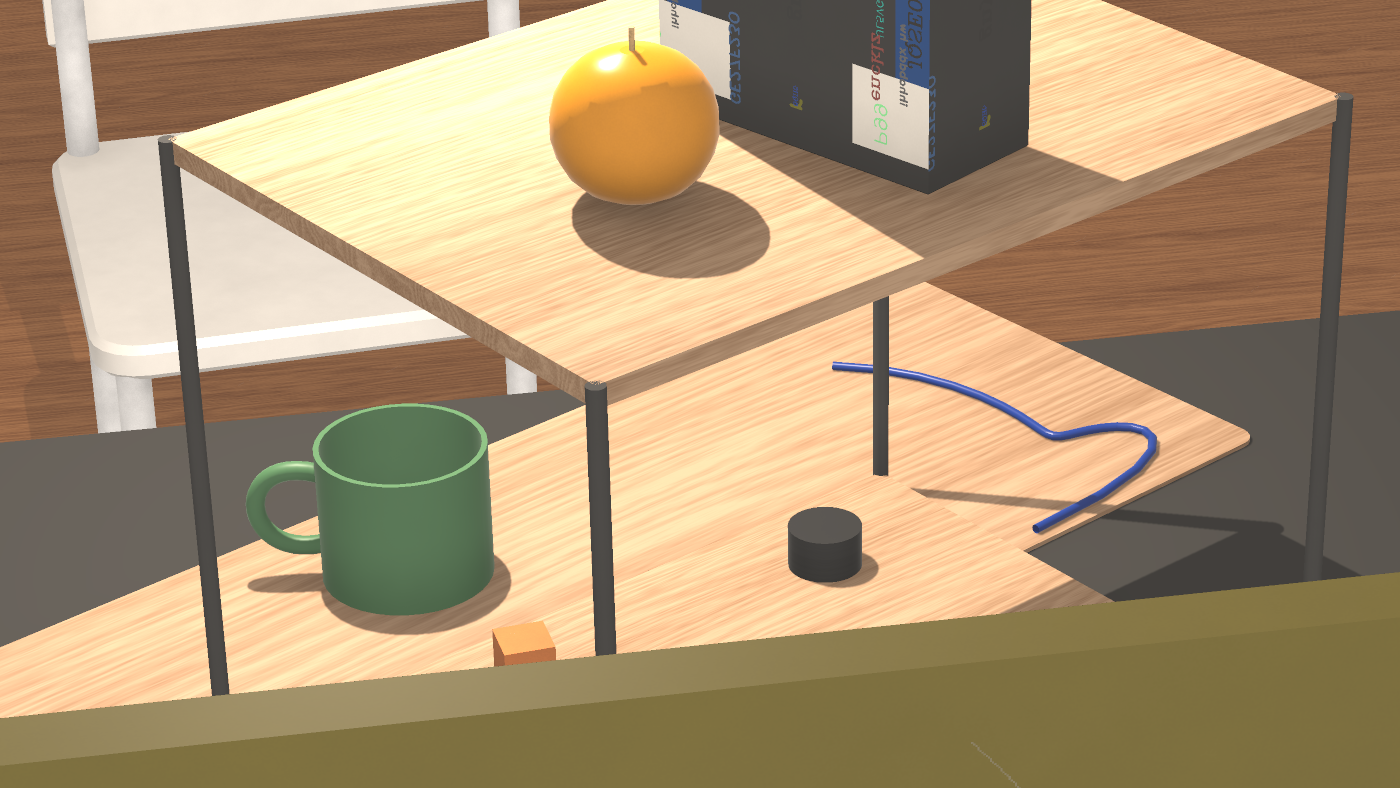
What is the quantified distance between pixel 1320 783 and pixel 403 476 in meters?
1.107

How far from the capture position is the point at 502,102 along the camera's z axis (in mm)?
1648

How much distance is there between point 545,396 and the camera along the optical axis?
2.110 metres

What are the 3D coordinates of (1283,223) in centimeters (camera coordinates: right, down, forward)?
(65.2, -19.1, 413.9)

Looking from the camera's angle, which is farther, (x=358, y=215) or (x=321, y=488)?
(x=321, y=488)

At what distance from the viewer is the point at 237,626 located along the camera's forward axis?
1889 mm

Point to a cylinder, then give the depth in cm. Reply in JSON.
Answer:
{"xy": [825, 544], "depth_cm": 188.4}

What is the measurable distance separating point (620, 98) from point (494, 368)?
2.368m

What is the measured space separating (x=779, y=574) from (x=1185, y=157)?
0.412 metres

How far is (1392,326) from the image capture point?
2.165 m

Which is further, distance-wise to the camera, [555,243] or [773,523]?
[773,523]

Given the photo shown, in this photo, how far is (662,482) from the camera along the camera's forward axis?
6.605ft

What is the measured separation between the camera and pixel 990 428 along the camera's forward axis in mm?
2060

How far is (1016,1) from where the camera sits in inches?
61.19

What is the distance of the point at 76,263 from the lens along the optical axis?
10.027 feet

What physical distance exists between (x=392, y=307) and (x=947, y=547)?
1116 mm

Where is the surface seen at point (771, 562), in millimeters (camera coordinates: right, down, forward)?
(37, 87, 1914)
